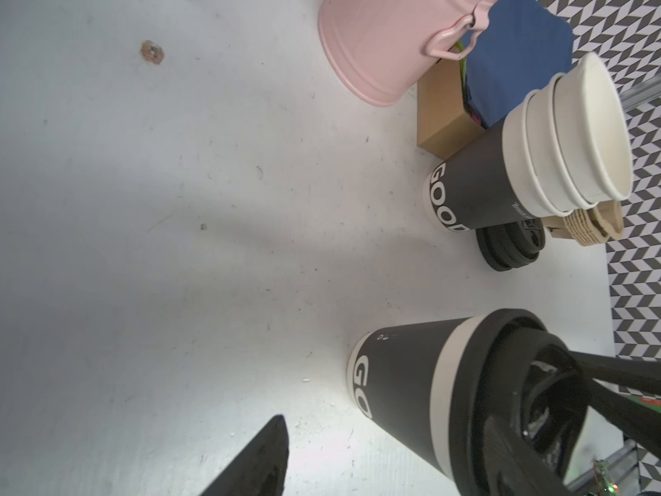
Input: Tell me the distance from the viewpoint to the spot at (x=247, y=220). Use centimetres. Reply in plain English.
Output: I'd estimate 19.2 centimeters.
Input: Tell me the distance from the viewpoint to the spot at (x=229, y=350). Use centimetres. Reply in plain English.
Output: I'd estimate 17.3 centimeters.
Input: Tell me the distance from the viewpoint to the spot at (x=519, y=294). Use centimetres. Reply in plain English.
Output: I'd estimate 33.7 centimeters.
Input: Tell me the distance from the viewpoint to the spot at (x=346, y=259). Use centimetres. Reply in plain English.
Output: I'd estimate 22.2 centimeters.
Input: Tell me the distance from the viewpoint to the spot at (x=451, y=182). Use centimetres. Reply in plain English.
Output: I'd estimate 23.9 centimeters.
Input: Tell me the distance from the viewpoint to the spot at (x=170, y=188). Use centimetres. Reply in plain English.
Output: I'd estimate 17.6 centimeters.
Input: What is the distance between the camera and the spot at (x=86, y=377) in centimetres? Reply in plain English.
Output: Around 14.5 centimeters.
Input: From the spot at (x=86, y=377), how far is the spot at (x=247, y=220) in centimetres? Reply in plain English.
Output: Roughly 10.5 centimeters in a straight line.
